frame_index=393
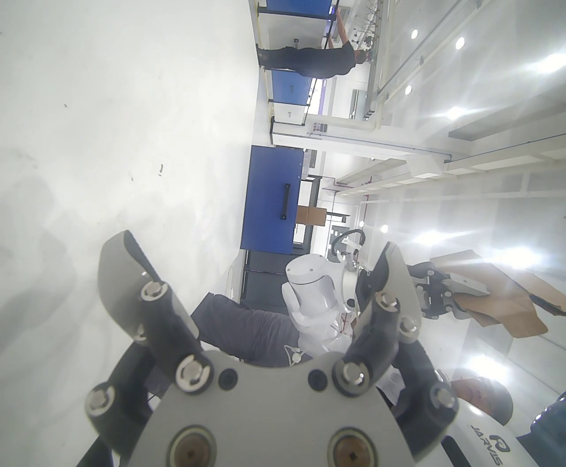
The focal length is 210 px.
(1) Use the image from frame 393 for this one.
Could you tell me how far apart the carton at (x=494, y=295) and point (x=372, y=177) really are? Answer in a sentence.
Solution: Point (x=372, y=177) lies at a distance from the carton at (x=494, y=295) of about 8.29m.
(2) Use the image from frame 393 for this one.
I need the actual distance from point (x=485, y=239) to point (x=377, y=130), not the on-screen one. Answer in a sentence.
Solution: The 3D distance between point (x=485, y=239) and point (x=377, y=130) comes to 3.98m.
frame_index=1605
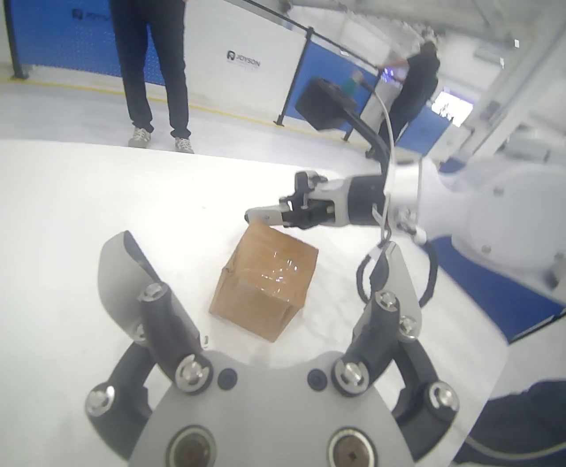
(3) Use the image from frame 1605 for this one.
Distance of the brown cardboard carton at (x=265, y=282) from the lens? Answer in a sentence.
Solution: The picture puts the brown cardboard carton at (x=265, y=282) at a depth of 0.18m.
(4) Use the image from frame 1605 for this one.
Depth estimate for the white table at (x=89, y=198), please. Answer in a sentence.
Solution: The camera is separated from the white table at (x=89, y=198) by 0.27m.
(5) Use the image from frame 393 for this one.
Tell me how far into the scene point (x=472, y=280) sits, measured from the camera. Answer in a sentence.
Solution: Measured from the camera, point (x=472, y=280) is 0.26m away.
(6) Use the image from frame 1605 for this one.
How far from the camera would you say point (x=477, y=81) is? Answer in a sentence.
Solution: From the lens, point (x=477, y=81) is about 4.50m away.
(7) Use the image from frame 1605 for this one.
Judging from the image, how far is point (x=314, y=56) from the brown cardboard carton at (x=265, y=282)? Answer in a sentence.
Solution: Measured point to point, point (x=314, y=56) and the brown cardboard carton at (x=265, y=282) are 3.46m apart.
